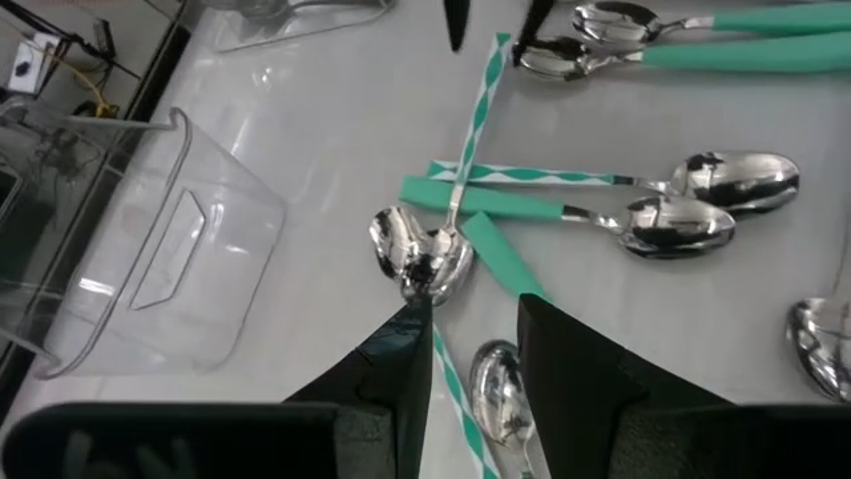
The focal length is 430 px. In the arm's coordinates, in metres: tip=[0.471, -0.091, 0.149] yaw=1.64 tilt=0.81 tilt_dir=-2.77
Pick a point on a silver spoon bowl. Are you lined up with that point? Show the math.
Silver spoon bowl: pixel (495, 386)
Spot straight below the gripper: (530, 379)
Offset right in the image ≈ -0.018 m
Offset up in the image ≈ -0.004 m
Image right, in the arm's axes = (cos(yaw), sin(yaw)) = (cos(1.64), sin(1.64)) = (-0.069, 0.998)
Image up, in the arm's axes = (-sin(yaw), cos(yaw)) = (-0.998, -0.069)
Move = offset right · image right + offset up · image up = -0.018 · (-0.069, 0.998) + (-0.004) · (-0.998, -0.069) = (0.005, -0.018) m
New position = tip + move = (0.471, -0.091) + (0.005, -0.018) = (0.476, -0.109) m
Length of the move = √(0.005² + (-0.018)²) = 0.019 m
Lined up (within 0.02 m)? 0.019 < 0.02, so yes
